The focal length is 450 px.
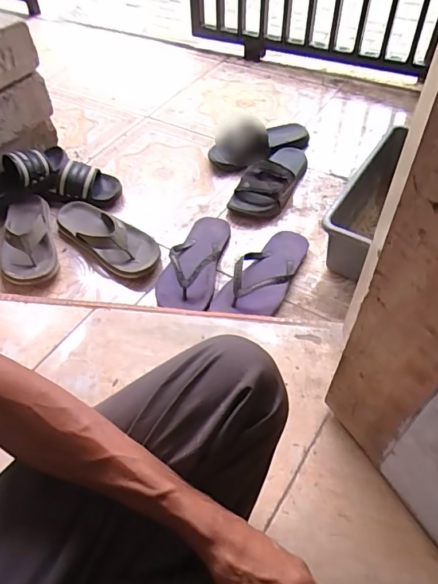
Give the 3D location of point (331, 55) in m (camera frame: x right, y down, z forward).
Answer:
(0.331, -0.694, 1.369)

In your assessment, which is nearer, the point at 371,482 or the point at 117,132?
the point at 371,482

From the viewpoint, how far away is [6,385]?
0.356 meters

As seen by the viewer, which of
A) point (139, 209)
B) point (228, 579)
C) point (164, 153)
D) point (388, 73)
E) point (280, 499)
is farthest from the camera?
point (388, 73)

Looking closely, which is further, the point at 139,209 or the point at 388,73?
the point at 388,73

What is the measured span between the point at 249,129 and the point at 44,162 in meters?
0.499

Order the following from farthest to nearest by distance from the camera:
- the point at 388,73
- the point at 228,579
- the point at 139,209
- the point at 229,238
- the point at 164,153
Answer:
the point at 388,73 → the point at 164,153 → the point at 139,209 → the point at 229,238 → the point at 228,579

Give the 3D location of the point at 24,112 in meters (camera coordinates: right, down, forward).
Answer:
(-0.460, -0.421, 1.064)

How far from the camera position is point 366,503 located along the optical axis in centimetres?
53.1

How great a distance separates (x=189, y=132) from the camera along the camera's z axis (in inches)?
50.23

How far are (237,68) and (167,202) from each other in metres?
0.696

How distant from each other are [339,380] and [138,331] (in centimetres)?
32.7

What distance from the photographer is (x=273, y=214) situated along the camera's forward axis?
98.1 cm

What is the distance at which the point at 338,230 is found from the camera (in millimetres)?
769

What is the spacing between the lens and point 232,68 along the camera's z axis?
1.500 metres

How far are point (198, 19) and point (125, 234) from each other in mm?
1088

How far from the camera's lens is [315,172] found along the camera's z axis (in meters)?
1.084

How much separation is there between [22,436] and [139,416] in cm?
10.2

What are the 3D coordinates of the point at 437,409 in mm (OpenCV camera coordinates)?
(202, 109, 414)

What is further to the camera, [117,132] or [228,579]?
[117,132]

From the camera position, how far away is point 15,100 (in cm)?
102.9

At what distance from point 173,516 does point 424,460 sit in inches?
10.66

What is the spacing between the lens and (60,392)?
1.255 feet
